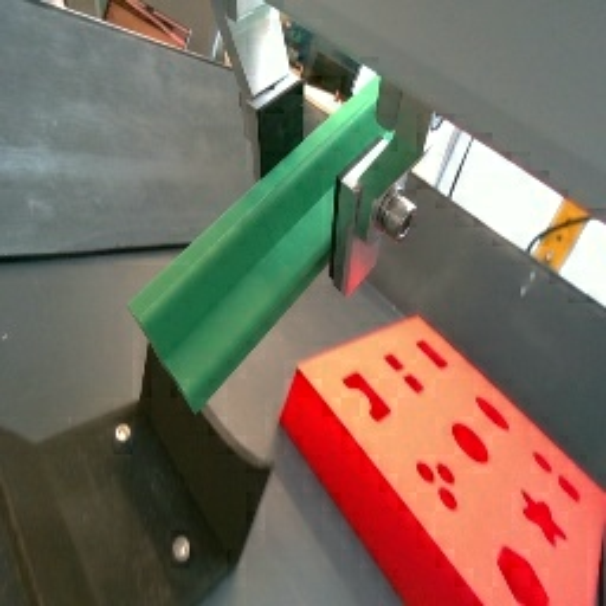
The spot at pixel <57, 469>: less than 5 in from camera?
Nope
Camera-to-spot at pixel <192, 173> range? Round it.
19 in
Estimate the real-world distance between the spot at pixel <79, 50> and the spot at pixel <233, 95>. Round it.
9 in
